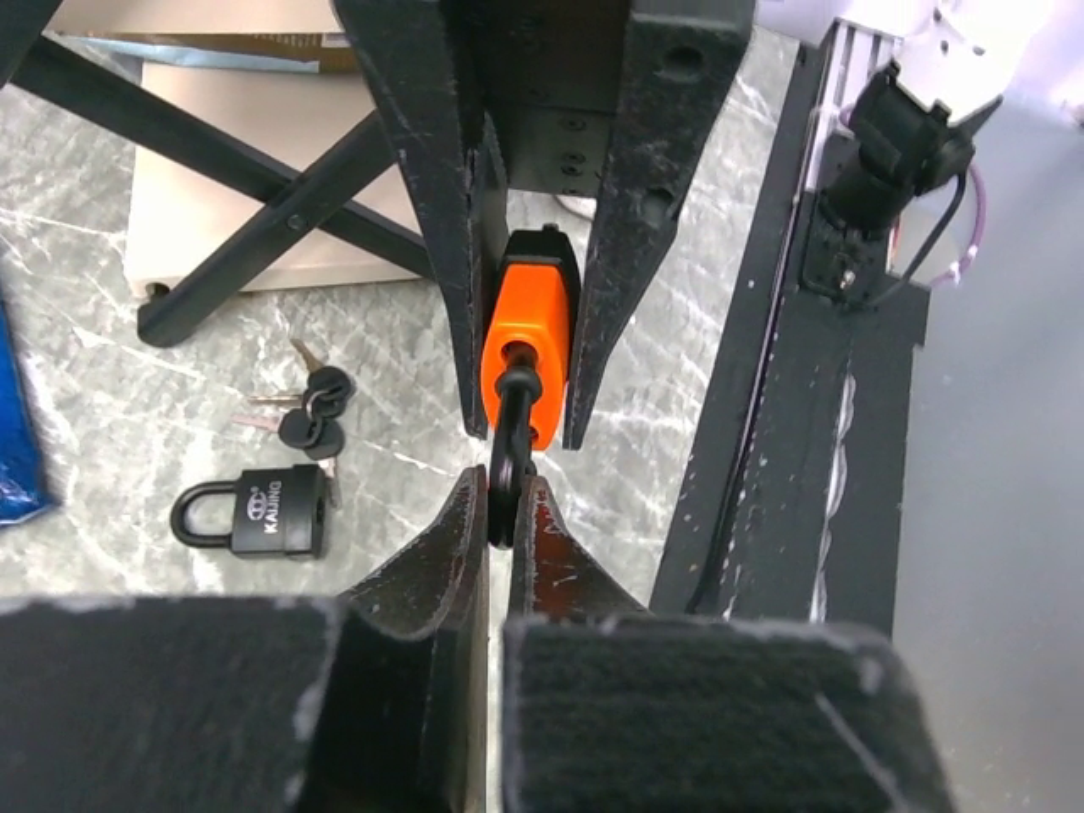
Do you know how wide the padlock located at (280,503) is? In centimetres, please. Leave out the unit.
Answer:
5.1
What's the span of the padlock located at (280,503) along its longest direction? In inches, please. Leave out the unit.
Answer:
3.6
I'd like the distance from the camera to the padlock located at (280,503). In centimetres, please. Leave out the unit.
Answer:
39.2
